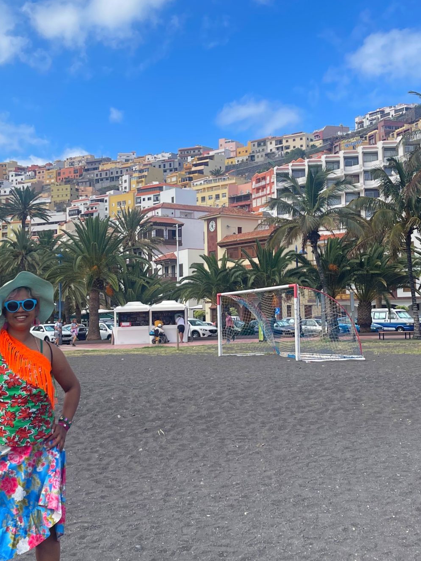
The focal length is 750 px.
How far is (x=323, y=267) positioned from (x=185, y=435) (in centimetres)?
3060

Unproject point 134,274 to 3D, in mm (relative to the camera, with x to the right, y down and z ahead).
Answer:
(-5313, -471, 52944)

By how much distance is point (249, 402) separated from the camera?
459 inches

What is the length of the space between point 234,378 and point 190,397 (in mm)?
2977

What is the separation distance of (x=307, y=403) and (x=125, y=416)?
2892 mm

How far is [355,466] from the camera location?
773 cm

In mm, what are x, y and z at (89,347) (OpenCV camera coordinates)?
(-5776, 3134, 36272)

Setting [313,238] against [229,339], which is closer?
[229,339]

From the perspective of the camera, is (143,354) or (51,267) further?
(51,267)

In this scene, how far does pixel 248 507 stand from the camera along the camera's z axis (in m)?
6.29

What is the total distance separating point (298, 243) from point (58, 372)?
6659 centimetres

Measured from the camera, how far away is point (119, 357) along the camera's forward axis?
24.1 meters

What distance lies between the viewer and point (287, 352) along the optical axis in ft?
79.5

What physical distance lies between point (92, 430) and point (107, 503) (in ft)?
9.93

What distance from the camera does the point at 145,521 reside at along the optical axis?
5.95 m

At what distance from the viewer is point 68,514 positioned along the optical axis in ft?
20.6

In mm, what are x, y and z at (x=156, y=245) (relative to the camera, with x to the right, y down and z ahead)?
(-5188, -3479, 72740)

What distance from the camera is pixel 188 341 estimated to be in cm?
4093

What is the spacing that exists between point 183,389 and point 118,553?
791 cm

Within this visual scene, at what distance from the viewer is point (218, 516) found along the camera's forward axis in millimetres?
6043

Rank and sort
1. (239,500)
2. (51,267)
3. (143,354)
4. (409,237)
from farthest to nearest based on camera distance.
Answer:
(51,267), (409,237), (143,354), (239,500)

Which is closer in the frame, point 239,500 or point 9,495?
point 9,495

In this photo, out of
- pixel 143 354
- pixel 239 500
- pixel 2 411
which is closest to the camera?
pixel 2 411
